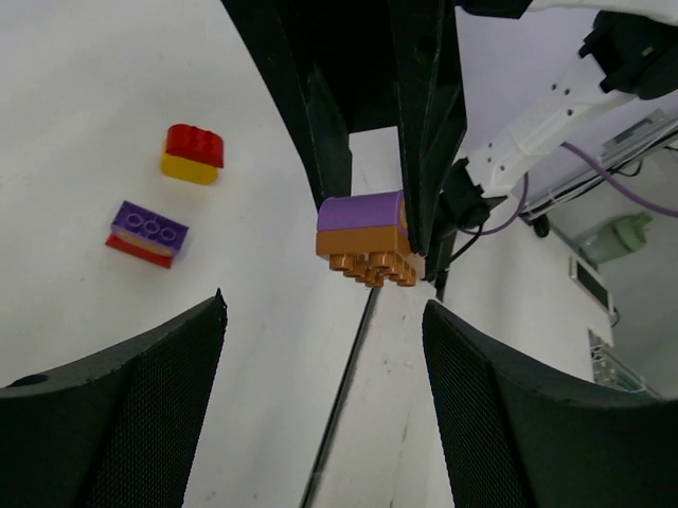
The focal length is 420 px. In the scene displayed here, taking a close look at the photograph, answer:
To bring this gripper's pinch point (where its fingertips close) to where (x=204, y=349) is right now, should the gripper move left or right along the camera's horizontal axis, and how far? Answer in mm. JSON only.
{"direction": "left", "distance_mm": 35}

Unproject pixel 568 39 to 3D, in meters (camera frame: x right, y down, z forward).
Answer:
(0.384, -0.361, 0.682)

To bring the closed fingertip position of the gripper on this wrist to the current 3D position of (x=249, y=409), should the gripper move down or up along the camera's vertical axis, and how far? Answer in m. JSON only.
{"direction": "down", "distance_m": 0.132}

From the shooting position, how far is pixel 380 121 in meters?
0.211

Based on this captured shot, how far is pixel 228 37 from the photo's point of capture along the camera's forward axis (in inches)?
24.80

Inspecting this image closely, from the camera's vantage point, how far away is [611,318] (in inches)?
37.92

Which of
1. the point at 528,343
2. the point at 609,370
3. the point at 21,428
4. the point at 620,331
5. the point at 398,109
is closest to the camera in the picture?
the point at 21,428

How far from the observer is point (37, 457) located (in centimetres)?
6.0

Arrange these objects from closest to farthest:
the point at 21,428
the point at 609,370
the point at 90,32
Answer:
the point at 21,428 → the point at 90,32 → the point at 609,370

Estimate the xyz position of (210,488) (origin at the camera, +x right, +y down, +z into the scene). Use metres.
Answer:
(-0.110, 0.201, 0.356)

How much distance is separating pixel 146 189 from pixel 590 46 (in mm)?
477

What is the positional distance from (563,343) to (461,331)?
0.804 metres

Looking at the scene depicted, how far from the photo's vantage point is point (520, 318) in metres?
0.751

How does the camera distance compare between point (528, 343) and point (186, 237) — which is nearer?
point (186, 237)

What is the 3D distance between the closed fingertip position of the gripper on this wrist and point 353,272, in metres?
0.024

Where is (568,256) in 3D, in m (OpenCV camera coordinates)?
(0.545, 0.000, 0.971)

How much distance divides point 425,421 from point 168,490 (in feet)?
1.544

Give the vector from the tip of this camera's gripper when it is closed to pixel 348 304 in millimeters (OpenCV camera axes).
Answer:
(19, 43, 384)

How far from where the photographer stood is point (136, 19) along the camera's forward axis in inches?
21.36

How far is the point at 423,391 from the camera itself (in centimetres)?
54.0

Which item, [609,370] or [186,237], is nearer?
[186,237]

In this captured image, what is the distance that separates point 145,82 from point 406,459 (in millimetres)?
553

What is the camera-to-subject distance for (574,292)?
90.7 cm

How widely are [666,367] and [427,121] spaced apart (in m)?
1.638

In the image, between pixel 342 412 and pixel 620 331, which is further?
pixel 620 331

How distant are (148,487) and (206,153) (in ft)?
1.318

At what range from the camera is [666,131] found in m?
0.704
